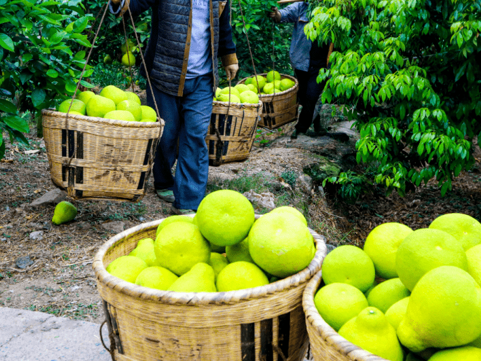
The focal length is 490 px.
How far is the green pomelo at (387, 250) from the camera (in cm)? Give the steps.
Edge pixels: (398, 222), (380, 276)
True size ≈ 19.2 cm
Size in pixels = √((398 − 380)² + (276 − 222)²) = 57 px
Depth = focal length × true size / size in pixels = 490 × 19.2 / 57 = 165.1 cm
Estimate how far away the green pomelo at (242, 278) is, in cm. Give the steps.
Edge pixels: (215, 285), (267, 277)
True size ≈ 17.0 cm
Size in pixels = √((267 − 215)² + (285 − 277)²) = 53 px
Depth = focal length × true size / size in pixels = 490 × 17.0 / 53 = 157.2 cm
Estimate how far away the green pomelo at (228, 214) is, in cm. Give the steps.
Edge pixels: (196, 217), (254, 217)
True size ≈ 20.5 cm
Size in pixels = 254 − 196 = 58 px
Depth = focal length × true size / size in pixels = 490 × 20.5 / 58 = 173.2 cm
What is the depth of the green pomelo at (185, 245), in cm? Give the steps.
Edge pixels: (157, 261), (205, 238)
True size ≈ 18.7 cm
Size in pixels = √((205 − 157)² + (261 − 238)²) = 53 px
Depth = focal length × true size / size in pixels = 490 × 18.7 / 53 = 172.9 cm
